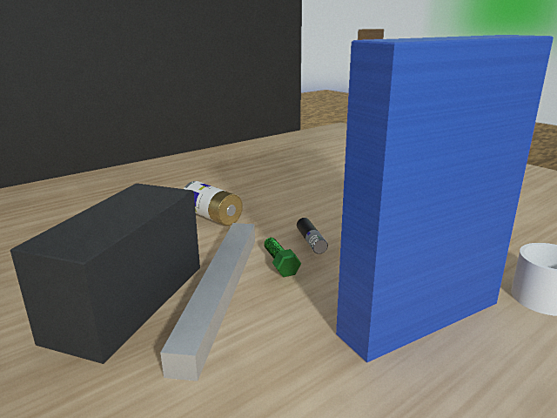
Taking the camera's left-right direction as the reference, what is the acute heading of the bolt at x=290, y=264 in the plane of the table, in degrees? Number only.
68
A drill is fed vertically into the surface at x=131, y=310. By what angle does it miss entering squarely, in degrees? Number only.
90
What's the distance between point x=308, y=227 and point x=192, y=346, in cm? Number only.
18.7
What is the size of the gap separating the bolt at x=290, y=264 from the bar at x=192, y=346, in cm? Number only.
1.2
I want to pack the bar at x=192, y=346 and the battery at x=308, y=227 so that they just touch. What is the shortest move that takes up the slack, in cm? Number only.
4.4
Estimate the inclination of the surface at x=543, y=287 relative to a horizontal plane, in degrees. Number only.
90
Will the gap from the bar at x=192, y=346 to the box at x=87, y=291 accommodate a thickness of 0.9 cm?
yep
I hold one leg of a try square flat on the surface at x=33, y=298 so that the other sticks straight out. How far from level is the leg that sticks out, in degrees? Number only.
0
